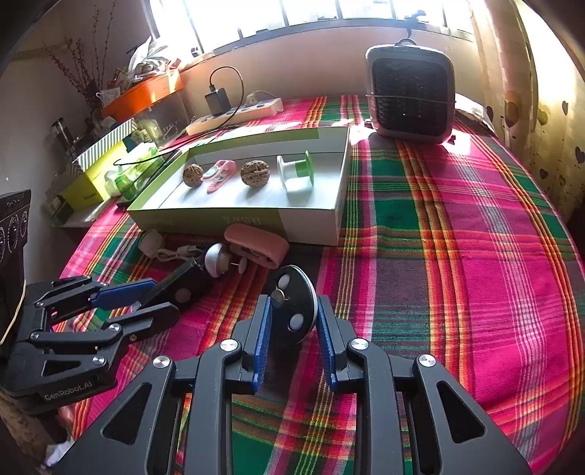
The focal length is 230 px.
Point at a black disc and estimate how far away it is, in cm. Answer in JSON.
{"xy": [293, 311], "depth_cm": 11.5}
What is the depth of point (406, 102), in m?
0.20
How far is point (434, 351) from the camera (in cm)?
9.8
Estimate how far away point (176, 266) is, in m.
0.19
